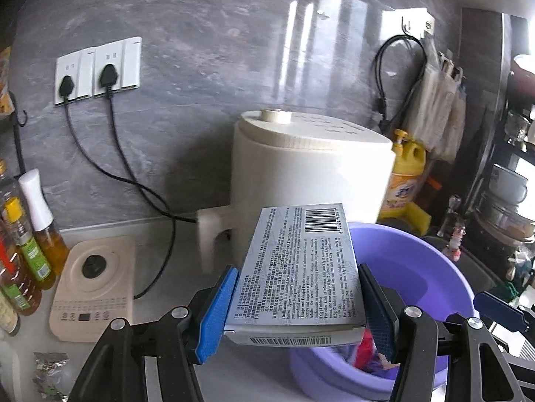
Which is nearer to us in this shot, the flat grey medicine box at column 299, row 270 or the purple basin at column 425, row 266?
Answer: The flat grey medicine box is the nearer one.
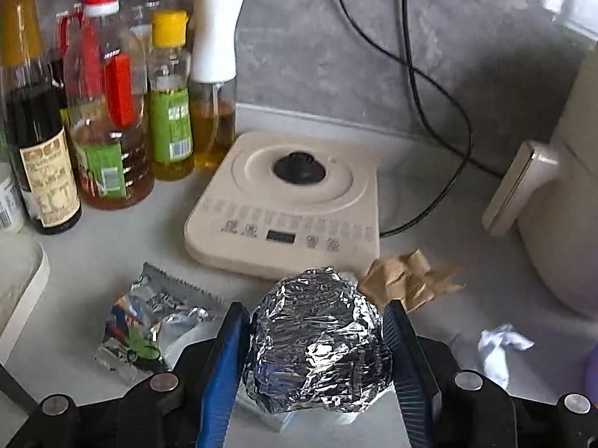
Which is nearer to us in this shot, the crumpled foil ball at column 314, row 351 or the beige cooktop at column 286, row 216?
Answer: The crumpled foil ball is the nearer one.
